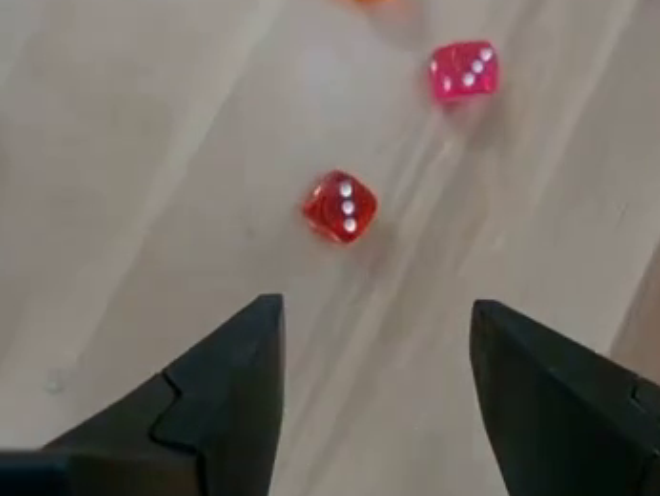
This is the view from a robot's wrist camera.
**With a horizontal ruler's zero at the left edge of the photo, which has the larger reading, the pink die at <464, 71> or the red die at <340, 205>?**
the pink die

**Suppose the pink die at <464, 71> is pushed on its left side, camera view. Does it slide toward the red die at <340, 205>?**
no

